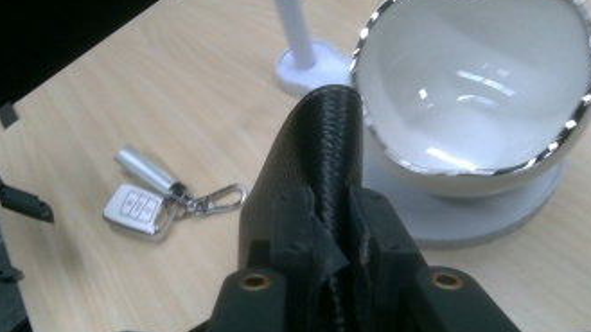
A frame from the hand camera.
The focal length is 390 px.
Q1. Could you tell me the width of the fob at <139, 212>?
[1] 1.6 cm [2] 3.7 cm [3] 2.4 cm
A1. 2

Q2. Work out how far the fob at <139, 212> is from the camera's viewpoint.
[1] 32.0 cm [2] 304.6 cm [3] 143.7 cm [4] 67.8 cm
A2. 1

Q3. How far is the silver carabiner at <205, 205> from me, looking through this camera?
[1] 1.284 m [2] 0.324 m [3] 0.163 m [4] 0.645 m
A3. 2

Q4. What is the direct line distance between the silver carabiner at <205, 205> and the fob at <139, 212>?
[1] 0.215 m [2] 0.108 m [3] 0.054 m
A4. 3

